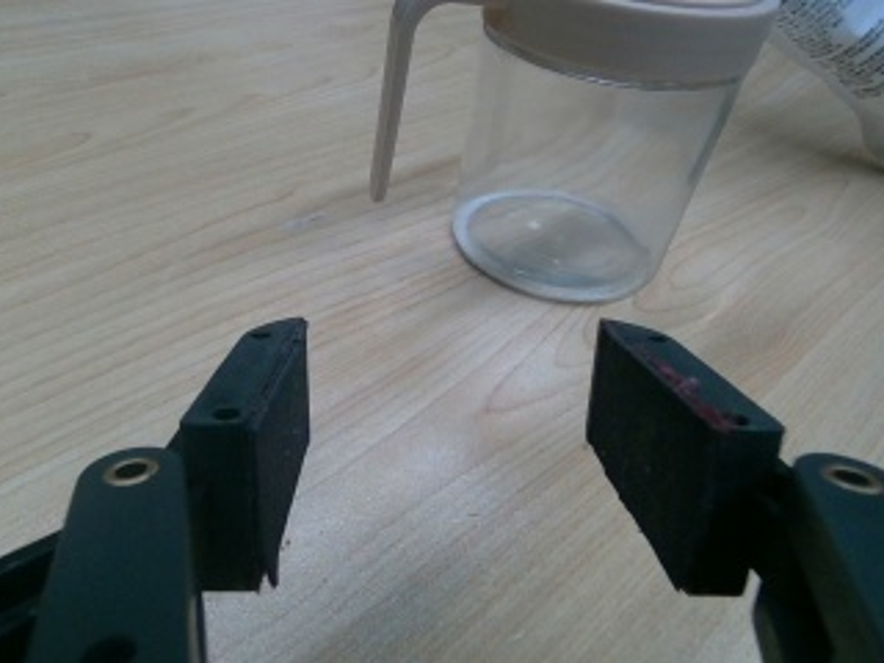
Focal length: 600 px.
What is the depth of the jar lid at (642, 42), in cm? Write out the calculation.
Physical span ≈ 6.8 cm
Edges: (498, 42), (761, 42)
Span in the image = 761 - 498 = 263 px
Distance from the camera = focal length × physical span / span in the image = 600 × 6.8 / 263 = 15.5 cm
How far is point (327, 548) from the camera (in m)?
0.14
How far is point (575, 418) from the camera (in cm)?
16.9
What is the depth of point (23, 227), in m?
0.21
